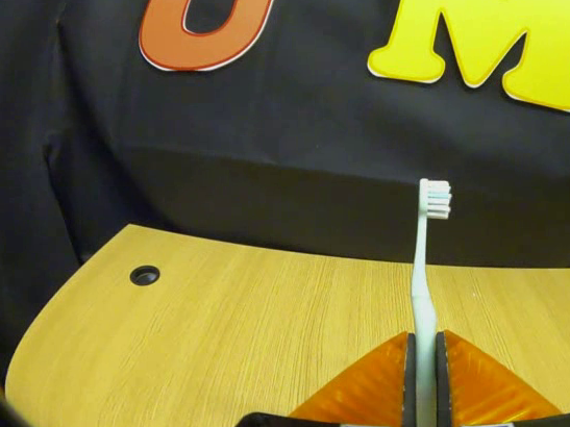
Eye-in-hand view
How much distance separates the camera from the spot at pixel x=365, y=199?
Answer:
20.1 in
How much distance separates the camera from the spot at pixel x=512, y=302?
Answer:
16.0 in
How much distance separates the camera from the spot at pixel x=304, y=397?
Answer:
12.5 in
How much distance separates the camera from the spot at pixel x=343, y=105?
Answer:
18.4 in
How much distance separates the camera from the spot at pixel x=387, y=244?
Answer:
21.1 in
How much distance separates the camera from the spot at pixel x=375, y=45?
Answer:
16.6 in
